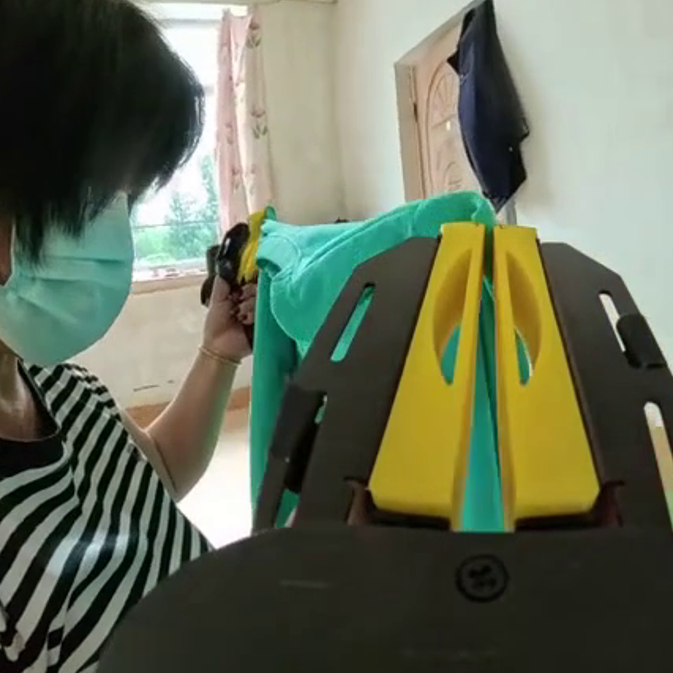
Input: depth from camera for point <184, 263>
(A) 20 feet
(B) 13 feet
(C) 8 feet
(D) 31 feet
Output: B
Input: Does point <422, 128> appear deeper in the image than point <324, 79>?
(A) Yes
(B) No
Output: B
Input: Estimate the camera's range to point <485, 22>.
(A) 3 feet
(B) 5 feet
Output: B
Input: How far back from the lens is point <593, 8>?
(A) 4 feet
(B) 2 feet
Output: A
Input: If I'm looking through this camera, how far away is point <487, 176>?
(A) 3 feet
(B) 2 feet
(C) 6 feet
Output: C
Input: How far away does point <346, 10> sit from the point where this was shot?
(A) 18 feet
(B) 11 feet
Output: B
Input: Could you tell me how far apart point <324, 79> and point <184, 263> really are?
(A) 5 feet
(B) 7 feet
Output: B
